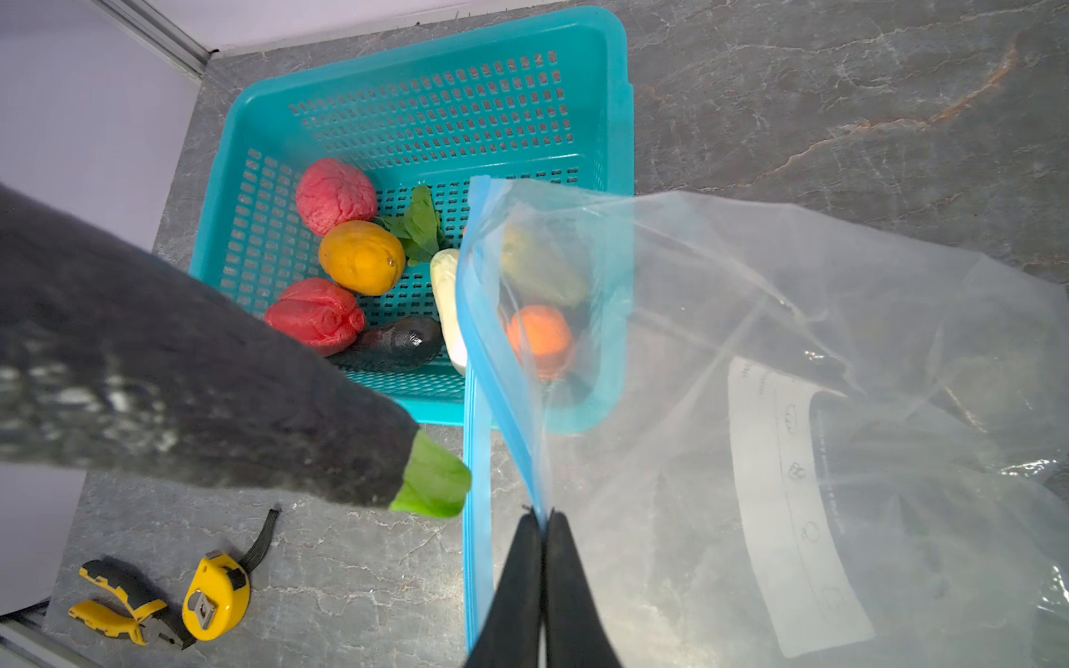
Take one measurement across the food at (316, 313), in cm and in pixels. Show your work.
Real span ≈ 7.5 cm
Edges: (282, 293), (356, 336)
Apparent span = √((356 - 282)² + (336 - 293)²) = 86 px
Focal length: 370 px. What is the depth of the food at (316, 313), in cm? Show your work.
Distance = focal length · real span / apparent span = 370 · 7.5 / 86 = 32.3 cm
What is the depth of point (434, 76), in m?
0.30
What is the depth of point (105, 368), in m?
0.05
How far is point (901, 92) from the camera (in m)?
0.29
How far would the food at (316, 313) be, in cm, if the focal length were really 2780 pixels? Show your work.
Distance = focal length · real span / apparent span = 2780 · 7.5 / 86 = 242.4 cm
